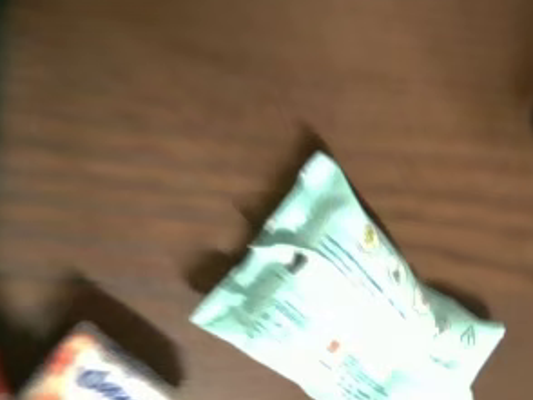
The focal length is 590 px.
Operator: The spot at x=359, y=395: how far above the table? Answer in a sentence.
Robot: Its height is 3.0 centimetres.
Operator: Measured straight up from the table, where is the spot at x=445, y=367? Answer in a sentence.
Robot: Its height is 2.4 centimetres.
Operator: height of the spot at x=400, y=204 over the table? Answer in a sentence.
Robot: It's 0.0 centimetres up.
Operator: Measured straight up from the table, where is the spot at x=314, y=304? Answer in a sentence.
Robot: Its height is 3.3 centimetres.
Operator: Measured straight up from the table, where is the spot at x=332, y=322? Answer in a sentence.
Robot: It's 3.4 centimetres up.
